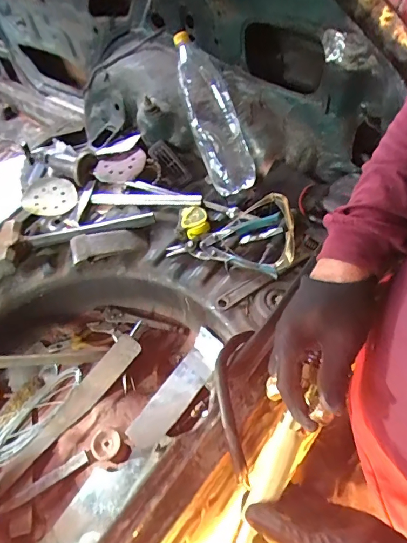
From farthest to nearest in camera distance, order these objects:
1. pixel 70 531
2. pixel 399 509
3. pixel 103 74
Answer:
pixel 103 74 > pixel 70 531 > pixel 399 509

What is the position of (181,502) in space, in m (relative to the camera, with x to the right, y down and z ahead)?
(-0.022, 0.238, 0.433)

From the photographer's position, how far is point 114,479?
77.2 cm

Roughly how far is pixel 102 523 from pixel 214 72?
91.4 cm

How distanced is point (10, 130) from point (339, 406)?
6.981 ft

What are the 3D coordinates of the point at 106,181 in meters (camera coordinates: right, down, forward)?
(-0.224, -0.208, 0.974)

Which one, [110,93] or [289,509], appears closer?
[289,509]

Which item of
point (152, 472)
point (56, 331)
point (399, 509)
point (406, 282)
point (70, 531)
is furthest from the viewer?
point (56, 331)

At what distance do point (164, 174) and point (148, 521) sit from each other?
74.3cm

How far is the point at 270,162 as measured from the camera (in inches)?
37.16

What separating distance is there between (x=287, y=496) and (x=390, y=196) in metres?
0.315

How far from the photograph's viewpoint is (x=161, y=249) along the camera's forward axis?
2.913ft

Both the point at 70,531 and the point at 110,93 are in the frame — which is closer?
the point at 70,531

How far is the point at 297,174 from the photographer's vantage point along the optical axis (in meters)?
0.917

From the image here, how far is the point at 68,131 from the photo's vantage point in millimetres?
1625

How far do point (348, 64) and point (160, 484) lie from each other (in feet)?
2.367

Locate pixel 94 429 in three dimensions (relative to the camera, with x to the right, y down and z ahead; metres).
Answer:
(-0.214, 0.312, 0.831)

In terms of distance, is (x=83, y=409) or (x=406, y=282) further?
(x=83, y=409)

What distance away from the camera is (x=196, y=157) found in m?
0.972

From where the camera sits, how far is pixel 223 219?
3.018 ft

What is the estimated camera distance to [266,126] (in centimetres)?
93.3

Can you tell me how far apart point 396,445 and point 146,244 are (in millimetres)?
637

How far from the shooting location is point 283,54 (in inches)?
35.65
